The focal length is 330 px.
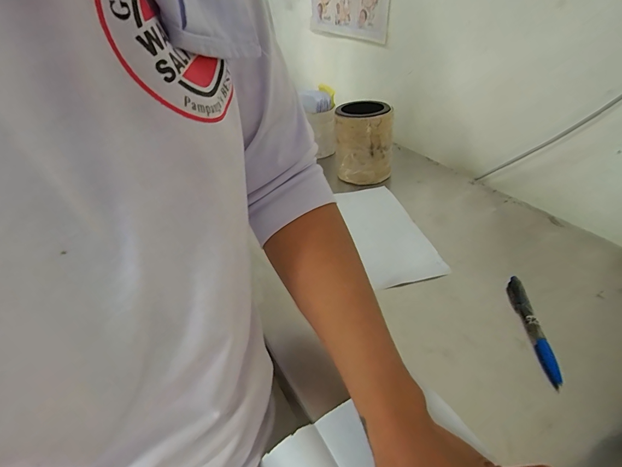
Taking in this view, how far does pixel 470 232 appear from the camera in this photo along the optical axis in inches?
19.40

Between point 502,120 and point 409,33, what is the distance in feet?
0.894

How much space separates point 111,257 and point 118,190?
2.7cm

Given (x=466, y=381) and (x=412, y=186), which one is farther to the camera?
(x=412, y=186)

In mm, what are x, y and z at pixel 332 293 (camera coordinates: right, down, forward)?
(17, 48, 267)

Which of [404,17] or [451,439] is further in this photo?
[404,17]

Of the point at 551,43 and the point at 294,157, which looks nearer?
the point at 294,157

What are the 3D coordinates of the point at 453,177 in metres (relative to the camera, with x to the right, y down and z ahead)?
(0.258, -0.101, 0.604)

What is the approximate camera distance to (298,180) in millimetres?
287

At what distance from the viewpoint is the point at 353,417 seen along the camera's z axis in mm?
286

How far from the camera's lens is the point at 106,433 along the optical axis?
0.491 ft

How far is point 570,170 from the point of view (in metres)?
0.496

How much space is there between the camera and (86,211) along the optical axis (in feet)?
0.404

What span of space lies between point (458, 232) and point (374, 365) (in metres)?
0.309

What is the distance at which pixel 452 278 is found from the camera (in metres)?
0.417

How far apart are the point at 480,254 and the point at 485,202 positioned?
0.141m

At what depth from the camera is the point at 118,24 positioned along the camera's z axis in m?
0.125

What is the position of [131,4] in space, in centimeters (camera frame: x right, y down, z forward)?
(-6.9, -8.8, 12.8)

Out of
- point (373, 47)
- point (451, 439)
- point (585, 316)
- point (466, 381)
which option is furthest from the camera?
point (373, 47)

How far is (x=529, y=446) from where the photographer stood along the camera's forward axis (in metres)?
0.272

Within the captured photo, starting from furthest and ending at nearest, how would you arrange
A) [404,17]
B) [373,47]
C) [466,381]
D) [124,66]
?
[373,47] > [404,17] > [466,381] > [124,66]

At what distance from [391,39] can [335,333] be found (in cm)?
68.2

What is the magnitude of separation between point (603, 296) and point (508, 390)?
184 millimetres
